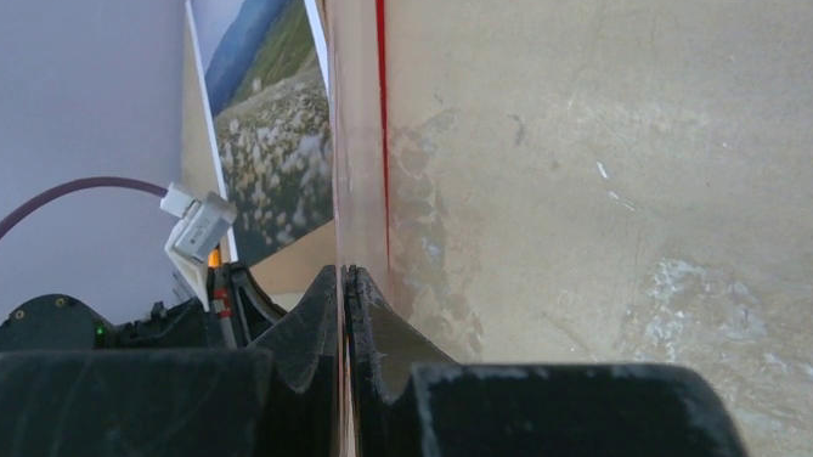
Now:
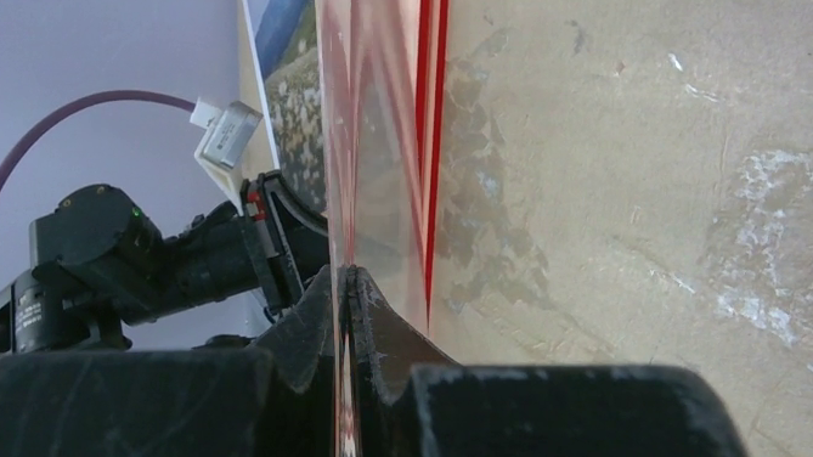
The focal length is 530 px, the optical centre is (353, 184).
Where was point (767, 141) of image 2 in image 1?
[673, 251]
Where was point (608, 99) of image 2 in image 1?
[543, 191]
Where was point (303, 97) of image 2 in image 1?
[256, 136]
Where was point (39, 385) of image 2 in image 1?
on the gripper
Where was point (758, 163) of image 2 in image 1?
[665, 269]
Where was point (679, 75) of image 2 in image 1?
[605, 182]
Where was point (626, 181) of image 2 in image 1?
[555, 267]
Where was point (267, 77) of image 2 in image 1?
[217, 114]
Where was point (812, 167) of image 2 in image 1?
[707, 279]
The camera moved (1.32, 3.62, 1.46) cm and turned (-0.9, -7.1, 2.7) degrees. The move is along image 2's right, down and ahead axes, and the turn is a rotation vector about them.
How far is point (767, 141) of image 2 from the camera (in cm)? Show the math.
Match in image 1: (673, 251)
Lens distortion: small
Without the rotation = (673, 251) rotated by (0.9, 7.1, -2.7) degrees = (773, 230)
Parallax in y = 230 - 141 = 89 px
Pixels from centre = 230 - 184 = 46 px
Depth = (focal length * move down - pixels from centre * move ahead) / parallax = (530 * 3.62 - 46 * 1.46) / 89 = (1918.6 - 67.16) / 89 = 1851.44 / 89 = 20.8 cm
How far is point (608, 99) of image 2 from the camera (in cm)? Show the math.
Match in image 1: (543, 191)
Lens distortion: small
Without the rotation = (543, 191) rotated by (0.9, 7.1, -2.7) degrees = (621, 172)
Parallax in y = 172 - 99 = 73 px
Pixels from centre = 172 - 184 = -12 px
Depth = (focal length * move down - pixels from centre * move ahead) / parallax = (530 * 3.62 - (-12) * 1.46) / 73 = (1918.6 - (-17.52)) / 73 = 1936.12 / 73 = 26.5 cm
